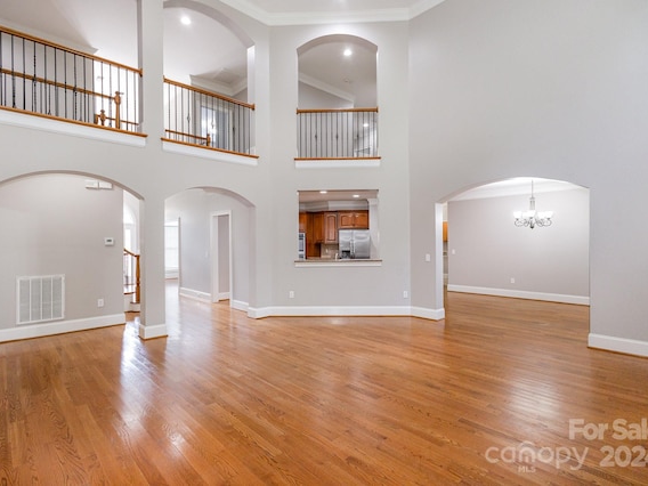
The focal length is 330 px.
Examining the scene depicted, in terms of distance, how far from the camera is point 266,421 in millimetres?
2536

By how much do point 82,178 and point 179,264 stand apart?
4.15 meters

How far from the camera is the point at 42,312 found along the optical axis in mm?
4831

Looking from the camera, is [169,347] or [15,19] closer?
[169,347]

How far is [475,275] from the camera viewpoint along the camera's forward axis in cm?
886

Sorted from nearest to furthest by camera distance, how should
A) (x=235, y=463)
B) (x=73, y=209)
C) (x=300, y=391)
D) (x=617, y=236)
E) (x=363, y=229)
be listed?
(x=235, y=463) → (x=300, y=391) → (x=617, y=236) → (x=73, y=209) → (x=363, y=229)

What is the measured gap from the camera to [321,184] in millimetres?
6062

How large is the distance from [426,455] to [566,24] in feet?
17.7

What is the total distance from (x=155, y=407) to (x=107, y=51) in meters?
7.38

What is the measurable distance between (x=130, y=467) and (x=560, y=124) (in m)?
5.73

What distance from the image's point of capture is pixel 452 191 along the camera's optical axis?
5.51 metres

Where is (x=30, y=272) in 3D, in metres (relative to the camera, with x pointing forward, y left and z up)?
(4.75, 4.21, -0.42)

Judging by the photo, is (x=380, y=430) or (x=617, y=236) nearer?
(x=380, y=430)

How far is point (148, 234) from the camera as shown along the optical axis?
4.69 meters

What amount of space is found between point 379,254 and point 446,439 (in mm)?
3951

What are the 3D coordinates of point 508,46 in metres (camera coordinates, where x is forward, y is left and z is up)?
(4.91, -2.70, 2.89)

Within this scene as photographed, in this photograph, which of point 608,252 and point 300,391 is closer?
point 300,391

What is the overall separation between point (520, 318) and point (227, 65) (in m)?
8.05

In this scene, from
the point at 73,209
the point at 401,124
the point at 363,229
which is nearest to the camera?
the point at 73,209

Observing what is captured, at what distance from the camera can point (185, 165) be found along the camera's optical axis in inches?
201

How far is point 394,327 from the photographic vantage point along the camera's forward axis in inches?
207

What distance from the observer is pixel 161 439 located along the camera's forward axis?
229 centimetres

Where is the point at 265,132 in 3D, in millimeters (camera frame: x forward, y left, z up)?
(6005, 1059, 1982)
